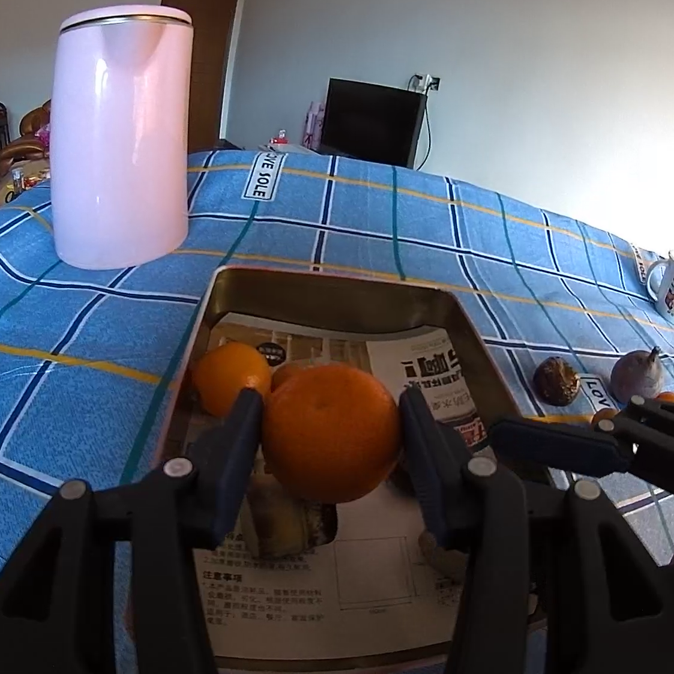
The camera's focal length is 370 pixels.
**Which way, right or left, should the robot turn its wrist to bring the pink jug to the middle of the picture?**
Left

**Would it be accurate to say the orange seen at <332, 423> is farther from the camera than the pink jug?**
No

**Suppose the pink jug and the orange seen at <332, 423> swapped positions. From the camera's view, which side of the pink jug would the orange seen at <332, 423> sit on, right or left?**
Left

**If you scatter-plot the objects' pixel coordinates on matplotlib's default y-up axes without inverting them, which of the pink jug or the orange seen at <332, 423> is plotted lower?**
The pink jug

**Assuming identical actual sizes, which would cover more pixels: the pink jug or the orange seen at <332, 423>?**
The orange

**In a vertically flipped version of this photo, is the blue checked cloth seen at <75, 366> on the left or right?**
Left

